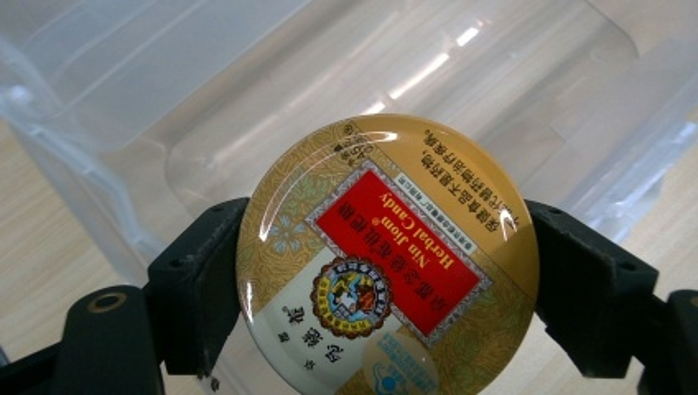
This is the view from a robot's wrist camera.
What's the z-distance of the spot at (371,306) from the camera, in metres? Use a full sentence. The spot at (371,306) lies at roughly 0.077 m from the camera.
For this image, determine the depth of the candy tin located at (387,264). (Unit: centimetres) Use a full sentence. From where the picture was taken, the candy tin located at (387,264) is about 7.8 cm away.
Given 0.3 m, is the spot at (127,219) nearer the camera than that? yes
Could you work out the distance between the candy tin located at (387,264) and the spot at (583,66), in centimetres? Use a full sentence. Going straight from the candy tin located at (387,264) to the spot at (583,66) covers 25.1 cm.
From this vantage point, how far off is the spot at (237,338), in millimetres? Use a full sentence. The range from the camera to the spot at (237,338) is 213 mm.
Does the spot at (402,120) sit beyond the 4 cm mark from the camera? yes
